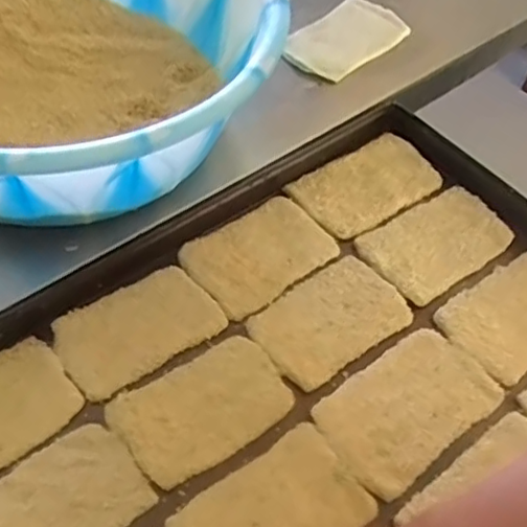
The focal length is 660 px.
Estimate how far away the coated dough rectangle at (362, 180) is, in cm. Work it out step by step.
Edges: (308, 215), (422, 156)
Real span ≈ 13.2 cm
Apparent span = √((422 − 308)² + (215 − 156)²) = 128 px
Distance = focal length × real span ÷ apparent span = 660 × 13.2 ÷ 128 = 68.1 cm
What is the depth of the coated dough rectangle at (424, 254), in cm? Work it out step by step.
Edges: (383, 277), (487, 206)
Real span ≈ 12.2 cm
Apparent span = √((487 − 383)² + (277 − 206)²) = 126 px
Distance = focal length × real span ÷ apparent span = 660 × 12.2 ÷ 126 = 63.9 cm
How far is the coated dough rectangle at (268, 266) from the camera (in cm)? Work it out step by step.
Edges: (202, 288), (308, 214)
Real span ≈ 12.2 cm
Apparent span = √((308 − 202)² + (288 − 214)²) = 129 px
Distance = focal length × real span ÷ apparent span = 660 × 12.2 ÷ 129 = 62.4 cm
